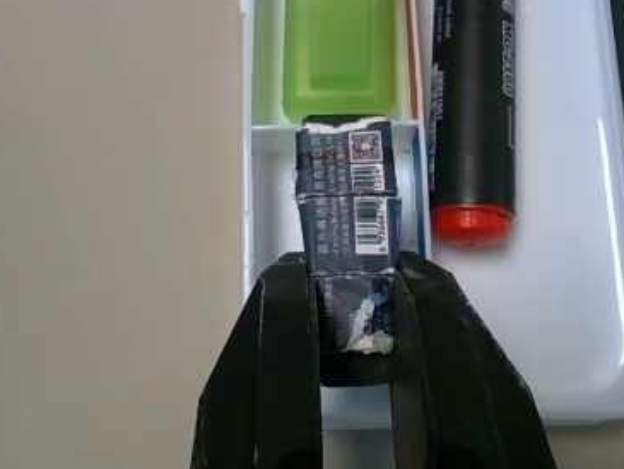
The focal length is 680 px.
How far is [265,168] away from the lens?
153 mm

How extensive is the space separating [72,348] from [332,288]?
0.071 metres

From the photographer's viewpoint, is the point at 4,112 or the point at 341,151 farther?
the point at 4,112

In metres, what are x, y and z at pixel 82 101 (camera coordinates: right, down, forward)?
(-0.056, -0.032, 0.162)

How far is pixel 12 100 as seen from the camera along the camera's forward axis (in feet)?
0.534

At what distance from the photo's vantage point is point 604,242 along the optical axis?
14.7 centimetres

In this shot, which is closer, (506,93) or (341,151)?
(341,151)

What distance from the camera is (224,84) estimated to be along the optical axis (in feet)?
0.530

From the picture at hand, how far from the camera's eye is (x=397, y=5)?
0.153 meters

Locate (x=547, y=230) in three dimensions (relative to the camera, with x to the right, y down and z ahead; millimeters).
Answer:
(52, -1, 148)

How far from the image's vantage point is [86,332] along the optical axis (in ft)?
0.491

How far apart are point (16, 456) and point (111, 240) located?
0.052 metres

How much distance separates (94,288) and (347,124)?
7.4 centimetres

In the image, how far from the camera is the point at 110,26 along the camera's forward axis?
16.6cm

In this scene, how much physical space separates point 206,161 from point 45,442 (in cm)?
7.2

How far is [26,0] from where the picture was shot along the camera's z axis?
0.553ft

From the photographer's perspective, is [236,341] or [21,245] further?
[21,245]

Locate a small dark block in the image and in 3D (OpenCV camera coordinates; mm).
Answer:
[349,194], at (6, -7, 112)

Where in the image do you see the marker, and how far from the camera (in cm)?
(476, 33), 14.7 cm
